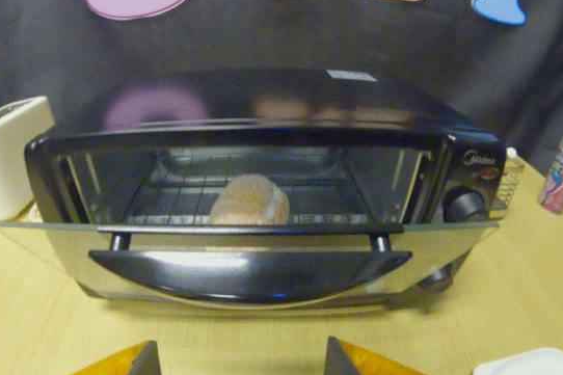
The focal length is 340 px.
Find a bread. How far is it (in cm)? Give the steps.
Position in the image: (251, 204)
Opposite edges: (216, 199), (287, 199)
Size in the image = 287 - 216 = 71 px
Actual size: about 5.6 cm
Distance from the camera = focal length * actual size / size in the image = 340 * 5.6 / 71 = 26.8 cm
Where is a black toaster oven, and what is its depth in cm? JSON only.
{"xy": [385, 169], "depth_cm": 28.1}
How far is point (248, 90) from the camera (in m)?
0.26
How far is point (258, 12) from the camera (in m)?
0.53
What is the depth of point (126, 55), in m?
0.60
